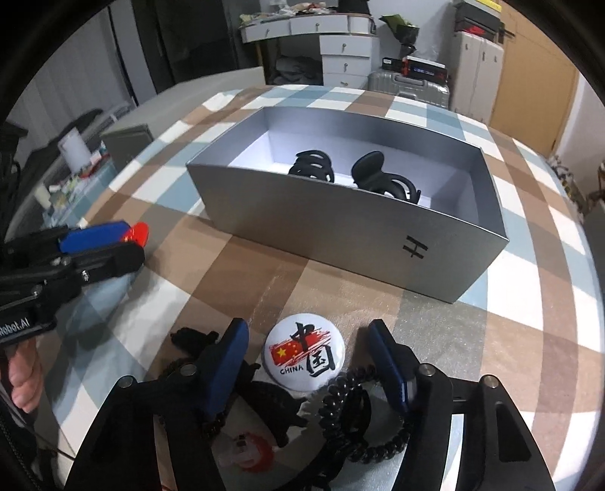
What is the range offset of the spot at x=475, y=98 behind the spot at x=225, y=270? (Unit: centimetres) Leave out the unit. 71.7
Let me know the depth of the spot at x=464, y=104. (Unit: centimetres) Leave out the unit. 94.5
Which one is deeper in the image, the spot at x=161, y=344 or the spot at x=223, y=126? spot at x=223, y=126
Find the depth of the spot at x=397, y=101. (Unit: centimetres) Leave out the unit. 33.3
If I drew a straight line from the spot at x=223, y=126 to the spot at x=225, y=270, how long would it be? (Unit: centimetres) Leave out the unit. 27.8
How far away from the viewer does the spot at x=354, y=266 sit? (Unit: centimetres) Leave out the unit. 13.9
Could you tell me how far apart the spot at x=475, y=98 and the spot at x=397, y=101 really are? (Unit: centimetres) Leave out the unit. 122.5
